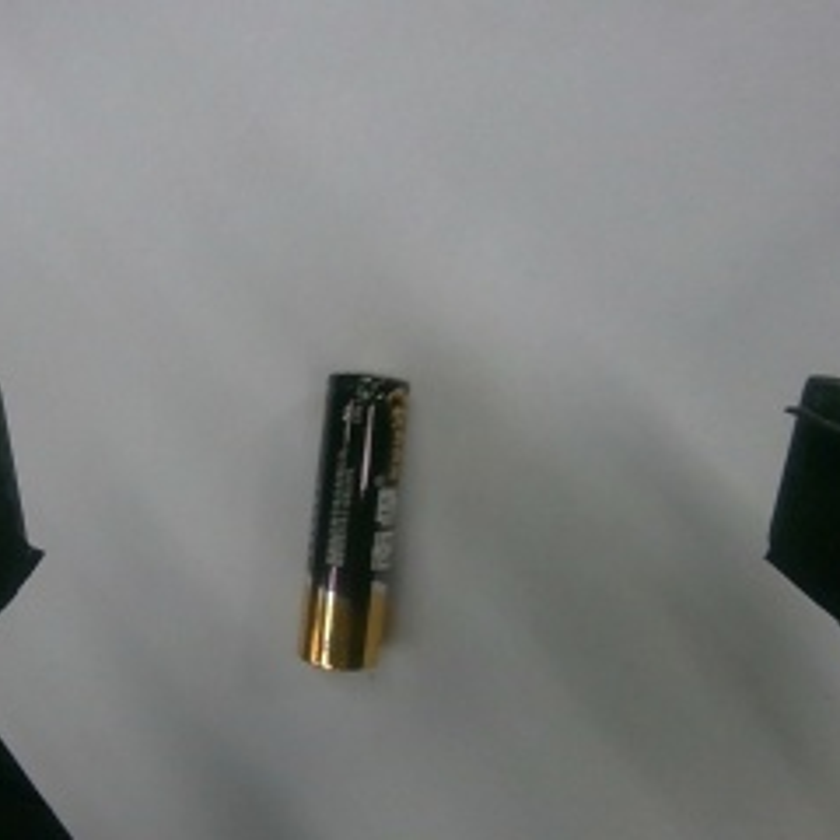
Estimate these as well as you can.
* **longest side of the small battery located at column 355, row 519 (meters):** 0.049
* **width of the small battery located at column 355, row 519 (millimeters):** 13
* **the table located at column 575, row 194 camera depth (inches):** 5.1
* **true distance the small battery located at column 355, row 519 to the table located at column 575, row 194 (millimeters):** 67
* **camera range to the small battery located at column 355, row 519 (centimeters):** 12.5
